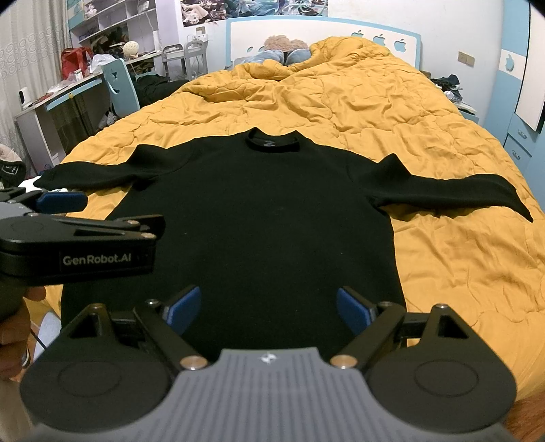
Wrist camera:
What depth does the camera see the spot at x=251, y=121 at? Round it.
31 inches
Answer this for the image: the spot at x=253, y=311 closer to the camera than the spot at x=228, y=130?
yes
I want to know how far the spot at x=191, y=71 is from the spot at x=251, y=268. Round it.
84 inches
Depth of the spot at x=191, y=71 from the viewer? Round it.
71 inches
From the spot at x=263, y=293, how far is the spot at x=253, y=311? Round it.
1 inch
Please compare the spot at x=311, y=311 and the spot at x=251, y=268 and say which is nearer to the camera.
the spot at x=311, y=311
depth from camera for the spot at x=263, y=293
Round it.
12 inches
